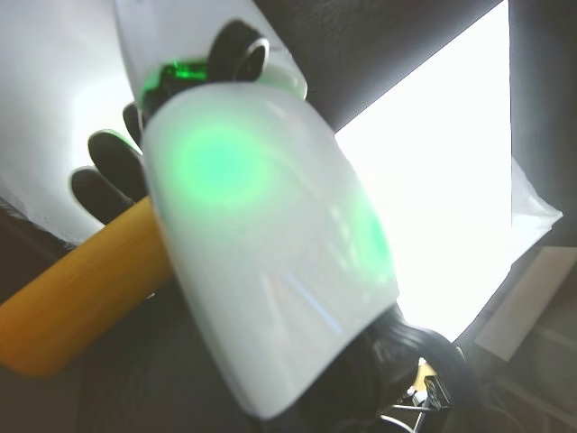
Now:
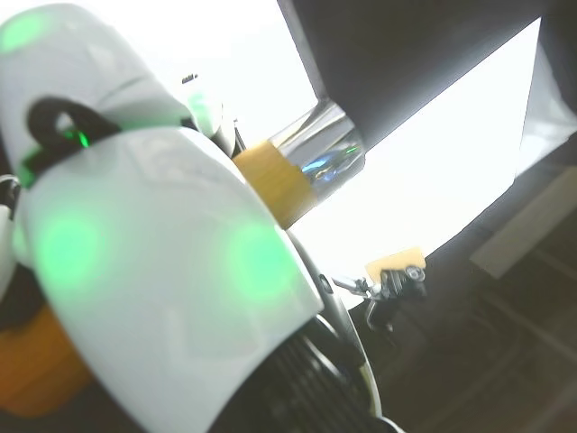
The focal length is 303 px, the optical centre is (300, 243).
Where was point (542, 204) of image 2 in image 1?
[532, 279]
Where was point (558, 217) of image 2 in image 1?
[551, 291]
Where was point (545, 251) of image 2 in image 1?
[549, 326]
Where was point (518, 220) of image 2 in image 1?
[514, 297]
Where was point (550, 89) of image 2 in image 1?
[526, 190]
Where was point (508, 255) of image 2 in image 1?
[514, 334]
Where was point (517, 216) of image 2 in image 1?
[513, 293]
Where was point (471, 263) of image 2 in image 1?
[479, 345]
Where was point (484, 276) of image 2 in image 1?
[494, 358]
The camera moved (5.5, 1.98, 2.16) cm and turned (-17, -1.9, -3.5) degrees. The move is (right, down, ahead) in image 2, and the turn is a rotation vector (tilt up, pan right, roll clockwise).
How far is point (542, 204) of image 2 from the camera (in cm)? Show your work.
Same point in image 1: (532, 279)
Lens distortion: too large to triangulate
Depth by eye ≈ 173.1 cm
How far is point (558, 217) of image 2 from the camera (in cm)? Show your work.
Same point in image 1: (551, 291)
Lens distortion: too large to triangulate
Depth by eye ≈ 170.9 cm
